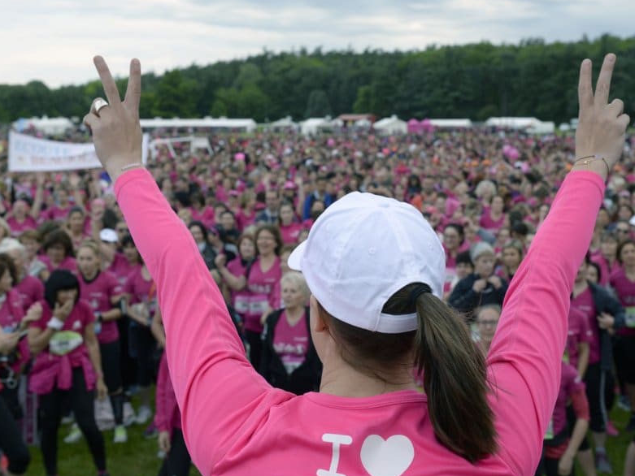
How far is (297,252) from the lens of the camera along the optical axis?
3.76ft

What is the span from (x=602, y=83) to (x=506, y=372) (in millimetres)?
625

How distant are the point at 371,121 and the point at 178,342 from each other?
67308 mm

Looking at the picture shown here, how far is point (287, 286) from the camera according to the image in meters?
5.38

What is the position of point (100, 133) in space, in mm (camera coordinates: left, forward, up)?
(397, 1270, 191)

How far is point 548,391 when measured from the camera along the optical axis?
1.08 meters

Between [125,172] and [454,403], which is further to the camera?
[125,172]

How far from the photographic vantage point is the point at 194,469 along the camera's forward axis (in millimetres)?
5996

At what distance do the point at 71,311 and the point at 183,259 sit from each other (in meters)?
4.60

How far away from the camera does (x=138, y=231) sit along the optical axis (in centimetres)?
119

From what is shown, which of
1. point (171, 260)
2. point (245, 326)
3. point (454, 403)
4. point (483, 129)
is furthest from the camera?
point (483, 129)

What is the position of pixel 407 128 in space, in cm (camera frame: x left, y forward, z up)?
(-700, 5343, 848)

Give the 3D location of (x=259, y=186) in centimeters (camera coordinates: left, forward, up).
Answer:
(125, 1496, 112)

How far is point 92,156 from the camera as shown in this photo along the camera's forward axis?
12.4 meters

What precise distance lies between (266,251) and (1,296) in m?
2.48

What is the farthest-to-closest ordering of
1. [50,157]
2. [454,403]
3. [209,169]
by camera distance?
[209,169] > [50,157] > [454,403]

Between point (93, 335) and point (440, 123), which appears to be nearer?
point (93, 335)

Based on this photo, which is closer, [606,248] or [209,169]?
[606,248]

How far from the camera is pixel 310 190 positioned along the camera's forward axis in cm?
1279

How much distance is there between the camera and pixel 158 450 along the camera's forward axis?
6318 millimetres

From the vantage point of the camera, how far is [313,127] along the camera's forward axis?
57103 millimetres

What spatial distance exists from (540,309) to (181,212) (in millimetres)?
8808

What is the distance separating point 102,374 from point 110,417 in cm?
134
